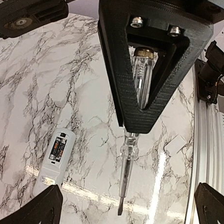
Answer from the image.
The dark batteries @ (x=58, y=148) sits 9 in from the gripper's fingertips.
